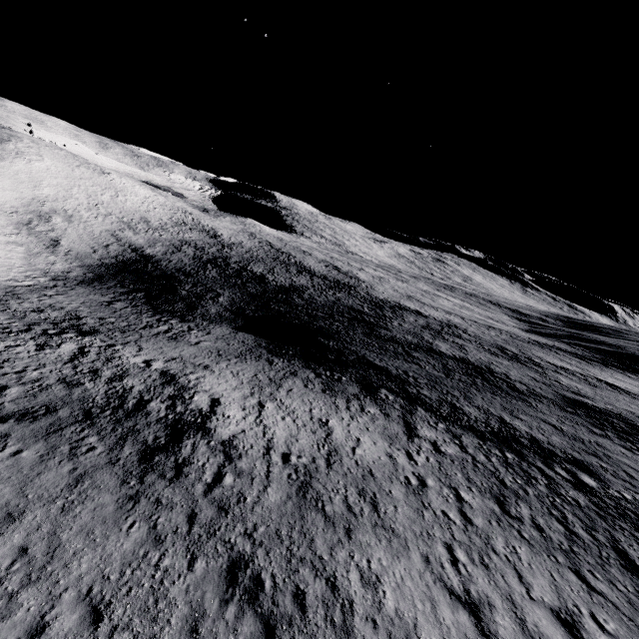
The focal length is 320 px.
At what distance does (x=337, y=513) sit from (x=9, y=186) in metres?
87.8

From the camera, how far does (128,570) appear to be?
27.2 ft

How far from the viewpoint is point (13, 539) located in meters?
8.39

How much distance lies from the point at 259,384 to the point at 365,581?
15.4 meters

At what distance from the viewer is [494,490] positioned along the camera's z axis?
15.8m

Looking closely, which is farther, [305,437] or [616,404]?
[616,404]

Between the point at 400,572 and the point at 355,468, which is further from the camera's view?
the point at 355,468

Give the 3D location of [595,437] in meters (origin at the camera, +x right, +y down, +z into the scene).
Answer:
(21.55, 9.23, 24.94)

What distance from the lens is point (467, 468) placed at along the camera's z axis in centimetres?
1730

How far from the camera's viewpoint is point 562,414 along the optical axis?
28.7 m

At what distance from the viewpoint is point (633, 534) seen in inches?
579

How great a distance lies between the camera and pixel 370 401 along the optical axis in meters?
23.9

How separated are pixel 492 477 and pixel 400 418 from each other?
631 cm

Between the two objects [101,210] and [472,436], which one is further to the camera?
[101,210]

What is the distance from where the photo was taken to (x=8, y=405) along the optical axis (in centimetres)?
1416

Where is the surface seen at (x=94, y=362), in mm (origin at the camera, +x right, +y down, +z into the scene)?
(-15151, 2923, 21500)

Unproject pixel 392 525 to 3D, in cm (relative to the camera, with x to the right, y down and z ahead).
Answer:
(276, 776, 1203)

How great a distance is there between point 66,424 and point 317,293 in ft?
181

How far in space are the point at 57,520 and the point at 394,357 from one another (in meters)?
31.8

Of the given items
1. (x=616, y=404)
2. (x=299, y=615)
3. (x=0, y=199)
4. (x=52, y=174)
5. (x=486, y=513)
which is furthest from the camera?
(x=52, y=174)

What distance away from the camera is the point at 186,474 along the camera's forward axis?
40.4ft

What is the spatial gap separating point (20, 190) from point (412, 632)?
3591 inches

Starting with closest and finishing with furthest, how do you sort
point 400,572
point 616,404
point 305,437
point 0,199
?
point 400,572, point 305,437, point 616,404, point 0,199
